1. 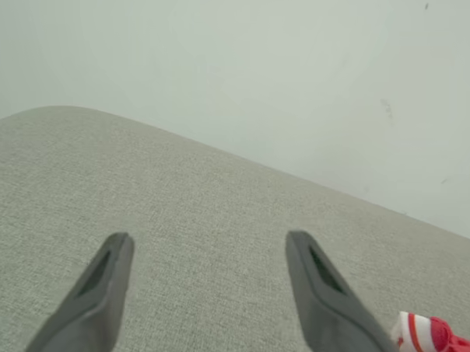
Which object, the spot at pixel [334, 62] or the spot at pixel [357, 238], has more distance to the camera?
The spot at pixel [334, 62]
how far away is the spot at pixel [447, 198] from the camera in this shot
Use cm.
74.5cm
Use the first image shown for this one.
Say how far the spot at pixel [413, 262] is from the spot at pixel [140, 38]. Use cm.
57.2cm
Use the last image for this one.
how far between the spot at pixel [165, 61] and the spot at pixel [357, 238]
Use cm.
49.3cm
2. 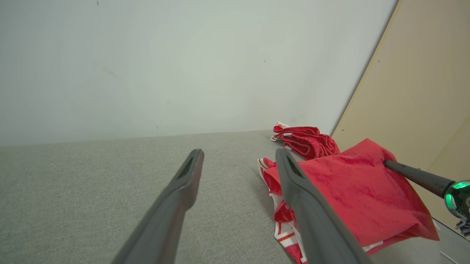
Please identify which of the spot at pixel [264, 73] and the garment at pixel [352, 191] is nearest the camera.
The garment at pixel [352, 191]
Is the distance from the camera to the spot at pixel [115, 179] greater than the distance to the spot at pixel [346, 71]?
No
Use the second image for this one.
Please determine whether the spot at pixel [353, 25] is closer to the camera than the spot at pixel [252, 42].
No
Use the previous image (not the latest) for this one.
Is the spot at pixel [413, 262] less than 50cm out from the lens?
Yes
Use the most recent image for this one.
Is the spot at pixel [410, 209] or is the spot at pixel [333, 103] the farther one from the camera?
The spot at pixel [333, 103]
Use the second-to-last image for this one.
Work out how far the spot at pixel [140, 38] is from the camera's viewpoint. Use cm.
68.3cm
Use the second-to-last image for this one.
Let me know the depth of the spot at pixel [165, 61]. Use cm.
69.5cm
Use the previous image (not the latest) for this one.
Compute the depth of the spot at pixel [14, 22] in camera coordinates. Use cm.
69.6cm
